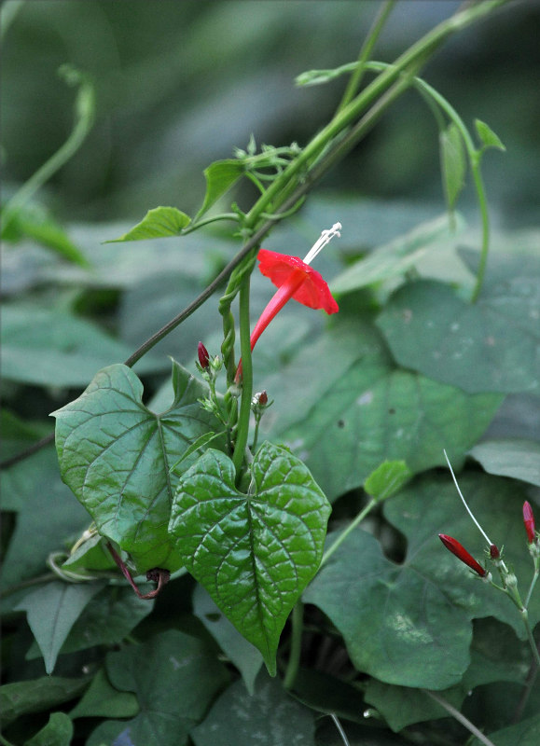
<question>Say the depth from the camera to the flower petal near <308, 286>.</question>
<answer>About 23.3 centimeters from the camera.</answer>
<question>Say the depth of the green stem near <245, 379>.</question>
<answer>About 22.7 centimeters from the camera.</answer>
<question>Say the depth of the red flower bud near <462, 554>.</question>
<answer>About 23.5 centimeters from the camera.</answer>
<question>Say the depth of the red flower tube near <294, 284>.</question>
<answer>About 23.5 centimeters from the camera.</answer>
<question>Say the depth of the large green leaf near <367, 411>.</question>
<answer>About 31.3 centimeters from the camera.</answer>
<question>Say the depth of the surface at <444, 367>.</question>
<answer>About 31.2 centimeters from the camera.</answer>
